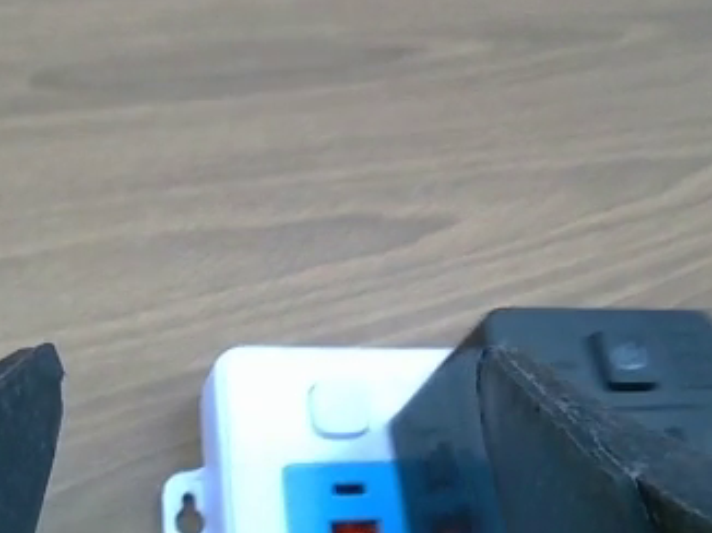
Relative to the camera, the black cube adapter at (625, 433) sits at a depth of 4 inches.
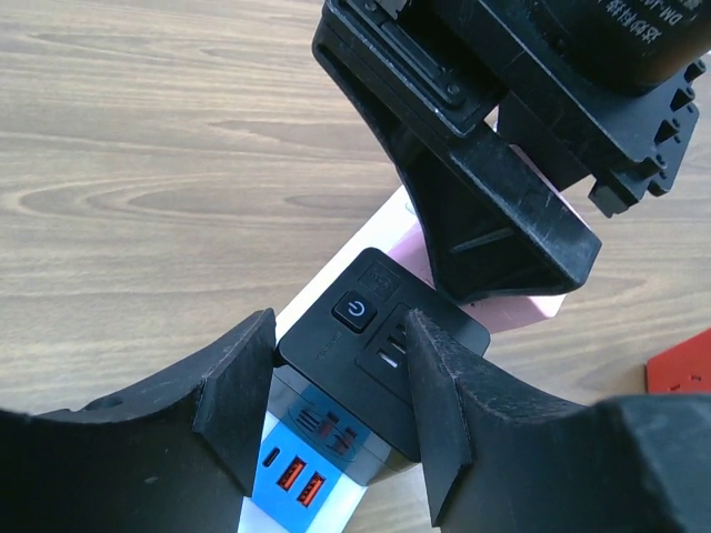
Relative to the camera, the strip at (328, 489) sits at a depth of 7 inches.
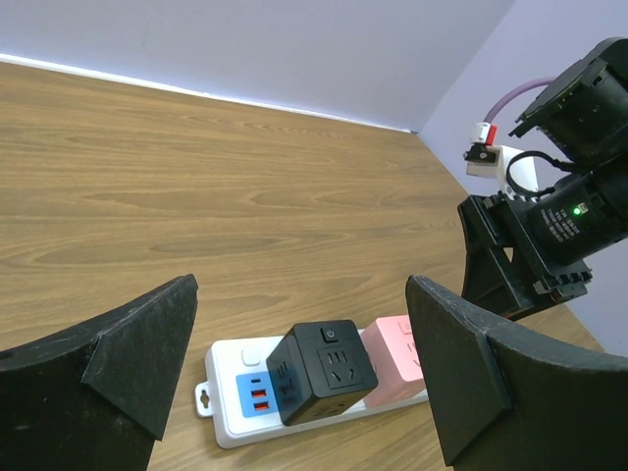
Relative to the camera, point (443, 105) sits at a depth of 36 inches.
